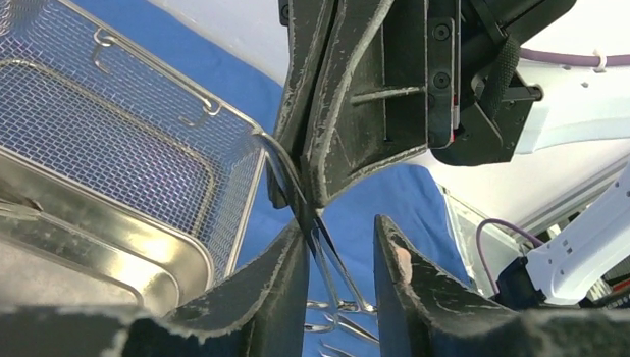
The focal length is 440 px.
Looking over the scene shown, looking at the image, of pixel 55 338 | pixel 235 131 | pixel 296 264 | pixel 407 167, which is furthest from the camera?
pixel 407 167

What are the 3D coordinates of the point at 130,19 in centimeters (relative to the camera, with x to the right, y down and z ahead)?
(-22.3, -19.3, 54.5)

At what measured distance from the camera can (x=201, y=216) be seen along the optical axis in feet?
1.412

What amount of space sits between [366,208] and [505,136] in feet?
1.148

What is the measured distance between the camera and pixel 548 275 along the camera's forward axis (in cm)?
49.4

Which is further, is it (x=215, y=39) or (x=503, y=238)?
(x=503, y=238)

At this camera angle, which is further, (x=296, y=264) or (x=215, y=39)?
(x=215, y=39)

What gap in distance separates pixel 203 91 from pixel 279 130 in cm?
34.1

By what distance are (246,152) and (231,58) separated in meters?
0.221

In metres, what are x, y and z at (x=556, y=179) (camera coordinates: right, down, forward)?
(0.470, 0.001, 0.826)

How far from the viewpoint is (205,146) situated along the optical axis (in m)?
0.479

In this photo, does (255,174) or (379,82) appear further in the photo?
(255,174)

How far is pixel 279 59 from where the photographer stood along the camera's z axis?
26.55 inches

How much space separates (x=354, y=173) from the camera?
0.429ft

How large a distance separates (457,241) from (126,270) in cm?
54.7

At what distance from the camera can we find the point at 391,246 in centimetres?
10.9

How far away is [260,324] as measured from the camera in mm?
65

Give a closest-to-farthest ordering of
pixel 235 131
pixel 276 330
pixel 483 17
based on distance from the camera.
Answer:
pixel 276 330 < pixel 483 17 < pixel 235 131

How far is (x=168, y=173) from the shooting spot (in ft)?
1.440

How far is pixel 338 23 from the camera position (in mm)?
135

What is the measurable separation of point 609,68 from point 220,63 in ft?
1.544

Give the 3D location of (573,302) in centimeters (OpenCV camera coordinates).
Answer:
(30.6, 14.7, 50.2)

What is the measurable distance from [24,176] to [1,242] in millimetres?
46
